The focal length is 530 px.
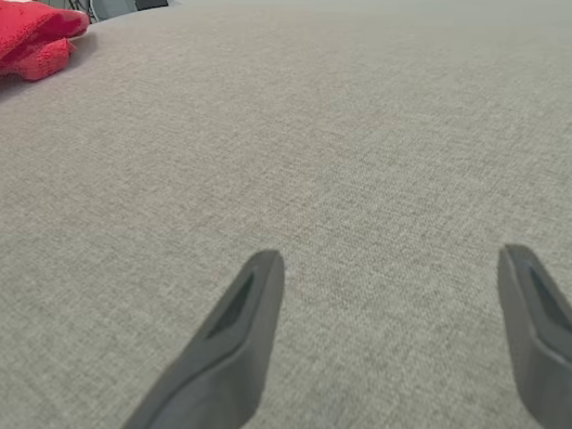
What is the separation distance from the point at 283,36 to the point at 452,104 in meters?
0.157

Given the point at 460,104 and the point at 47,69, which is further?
the point at 47,69

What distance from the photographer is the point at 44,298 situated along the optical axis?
0.171 meters

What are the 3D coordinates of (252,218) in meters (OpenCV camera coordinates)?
(-0.010, 0.001, 0.173)

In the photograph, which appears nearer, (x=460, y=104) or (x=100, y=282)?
(x=100, y=282)

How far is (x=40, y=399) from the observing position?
0.140 m

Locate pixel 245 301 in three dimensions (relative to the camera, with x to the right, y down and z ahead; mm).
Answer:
(-7, 15, 95)

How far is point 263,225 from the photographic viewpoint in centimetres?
16.9

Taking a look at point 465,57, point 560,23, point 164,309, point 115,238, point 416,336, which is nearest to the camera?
point 416,336

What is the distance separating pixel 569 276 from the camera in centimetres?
11.8

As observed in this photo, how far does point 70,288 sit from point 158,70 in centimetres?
18.1

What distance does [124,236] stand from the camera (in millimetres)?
185

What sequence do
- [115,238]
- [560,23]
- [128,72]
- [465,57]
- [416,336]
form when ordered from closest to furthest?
[416,336], [115,238], [465,57], [128,72], [560,23]

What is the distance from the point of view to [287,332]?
0.132 m

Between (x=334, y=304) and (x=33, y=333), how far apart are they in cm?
8.6

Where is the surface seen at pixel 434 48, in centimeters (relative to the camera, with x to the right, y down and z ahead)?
(7.4, -8.4, 26.0)

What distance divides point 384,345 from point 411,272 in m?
0.023

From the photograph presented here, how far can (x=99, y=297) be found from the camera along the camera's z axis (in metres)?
0.164

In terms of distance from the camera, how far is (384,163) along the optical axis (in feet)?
0.588

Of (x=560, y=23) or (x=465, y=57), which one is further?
(x=560, y=23)

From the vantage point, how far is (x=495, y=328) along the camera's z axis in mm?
113

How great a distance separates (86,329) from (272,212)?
0.061 metres

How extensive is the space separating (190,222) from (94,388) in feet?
0.198
